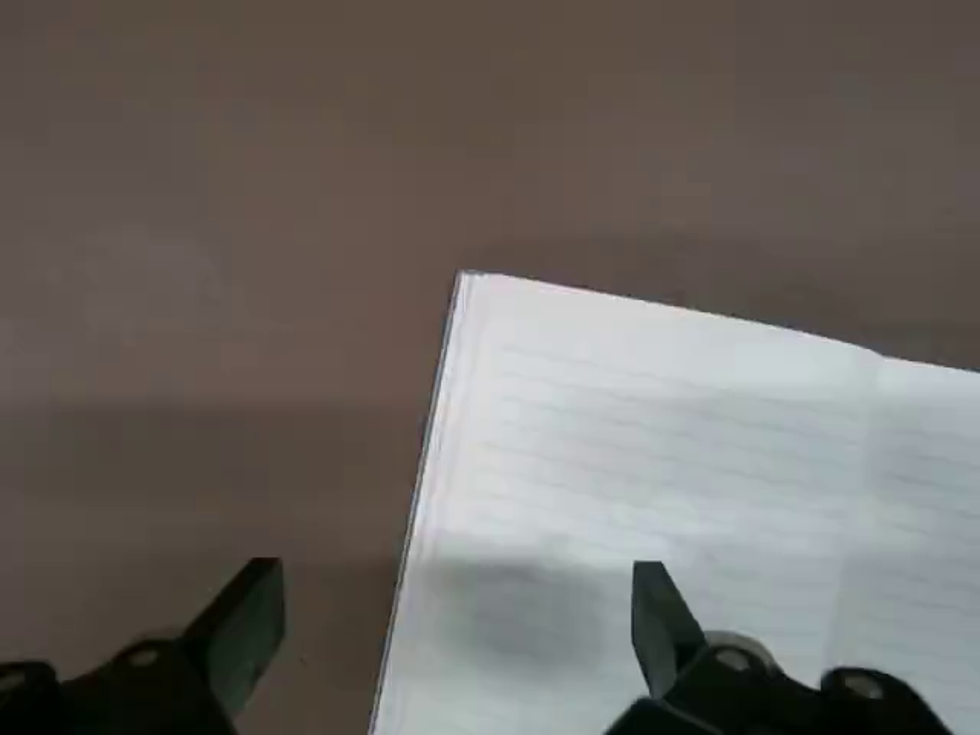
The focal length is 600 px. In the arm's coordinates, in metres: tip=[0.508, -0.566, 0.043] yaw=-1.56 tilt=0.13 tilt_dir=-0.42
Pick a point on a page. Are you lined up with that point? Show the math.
Page: at (674, 460)
Spot straight below the gripper: (463, 525)
Error right in the image: about 0.070 m
Error up in the image: about 0.022 m
Image right, in the arm's axes = (cos(yaw), sin(yaw)) = (cos(-1.56), sin(-1.56)) = (0.011, -1.000)
Image up, in the arm's axes = (-sin(yaw), cos(yaw)) = (1.000, 0.011)
Move = error right * image right + error up * image up = 0.070 * (0.011, -1.000) + 0.022 * (1.000, 0.011) = (0.023, -0.070) m
Goal = tip + move = (0.508, -0.566) + (0.023, -0.070) = (0.531, -0.636) m
Distance to move = sqrt(0.023^2 + (-0.070)^2) = 0.074 m
Lined up (within 0.02 m)? 0.074 >= 0.02, so no
